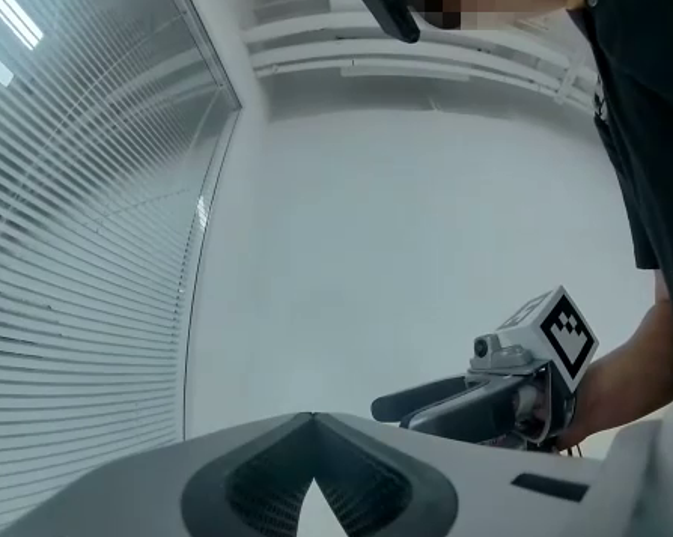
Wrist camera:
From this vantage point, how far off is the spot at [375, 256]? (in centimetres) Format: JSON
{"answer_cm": 95.4}

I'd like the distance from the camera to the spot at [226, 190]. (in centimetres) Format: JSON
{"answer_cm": 90.1}

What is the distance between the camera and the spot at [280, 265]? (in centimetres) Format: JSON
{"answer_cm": 96.3}

